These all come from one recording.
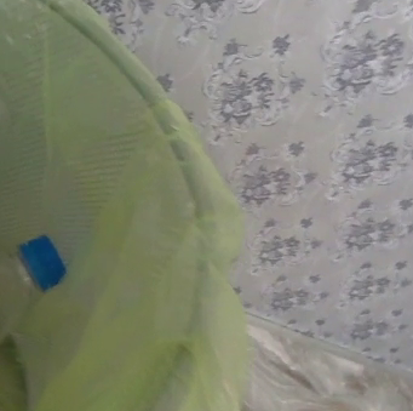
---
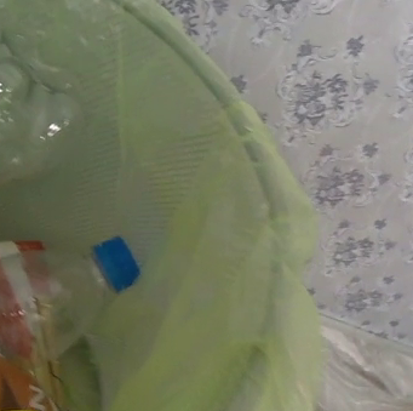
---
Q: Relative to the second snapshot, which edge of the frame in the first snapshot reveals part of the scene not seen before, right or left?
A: Right.
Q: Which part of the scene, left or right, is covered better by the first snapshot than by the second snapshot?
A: Right.
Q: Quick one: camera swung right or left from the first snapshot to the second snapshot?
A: Left.
